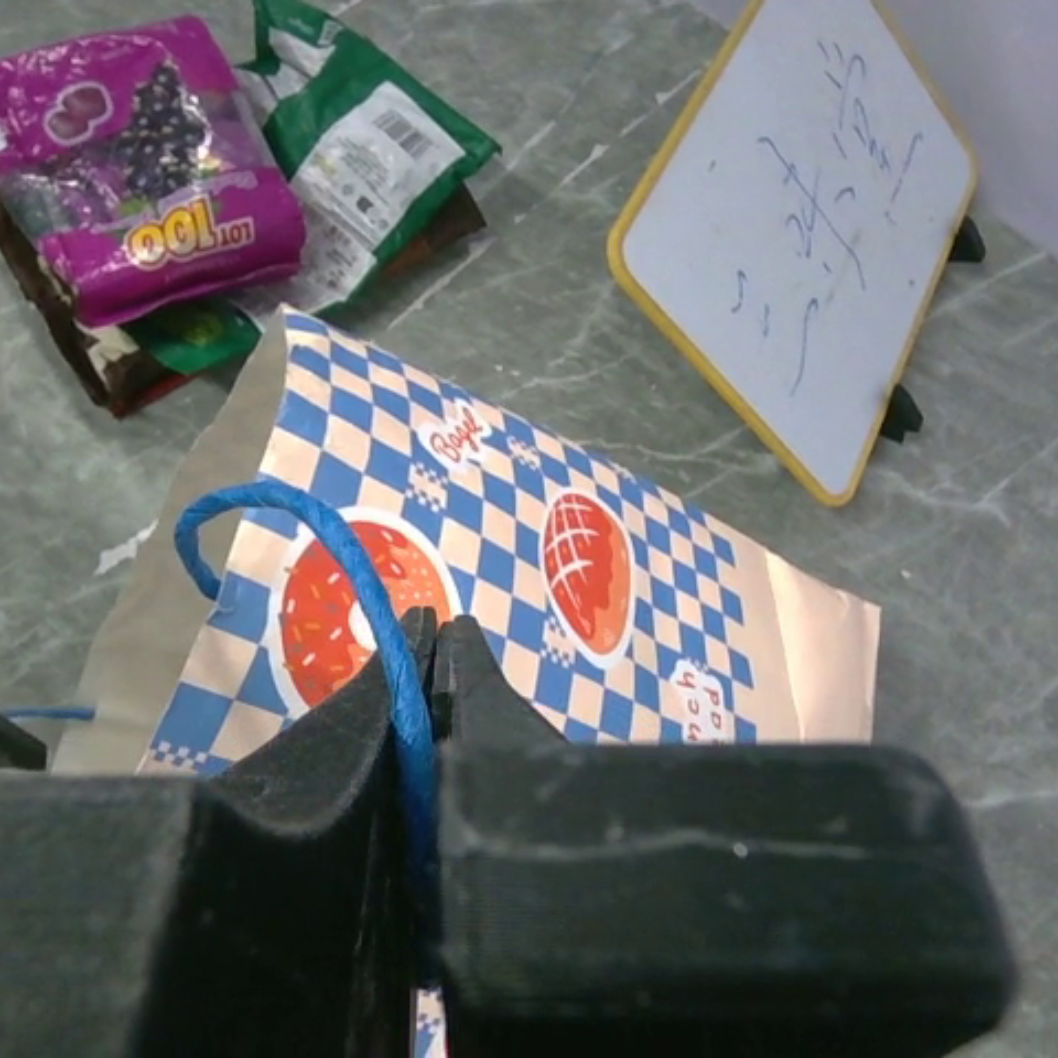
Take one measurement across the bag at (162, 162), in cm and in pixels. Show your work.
Physical size ≈ 14.0 cm
Edges: (8, 203), (261, 136)
Apparent size = sqrt((261 - 8)^2 + (203 - 136)^2) = 262 px
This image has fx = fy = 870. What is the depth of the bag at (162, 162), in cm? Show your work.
Depth = focal length * physical size / apparent size = 870 * 14.0 / 262 = 46.5 cm
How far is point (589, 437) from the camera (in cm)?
53.2
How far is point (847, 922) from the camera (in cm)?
3.8
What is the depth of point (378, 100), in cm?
51.6
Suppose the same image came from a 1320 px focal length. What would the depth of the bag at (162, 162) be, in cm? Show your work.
Depth = focal length * physical size / apparent size = 1320 * 14.0 / 262 = 70.5 cm
